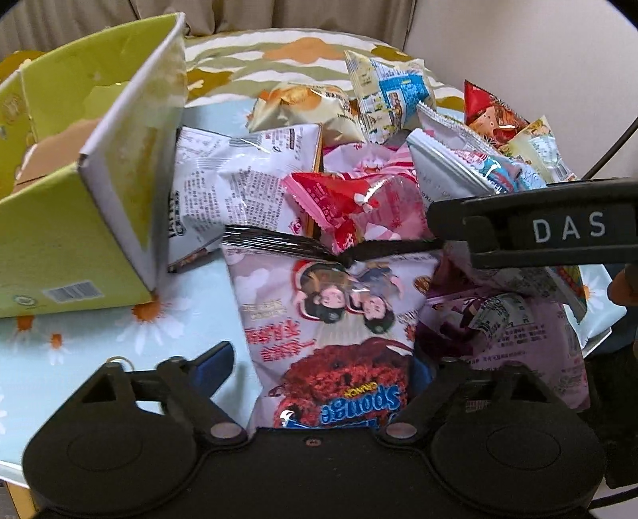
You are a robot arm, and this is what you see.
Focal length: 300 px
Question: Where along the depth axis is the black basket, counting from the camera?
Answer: not in frame

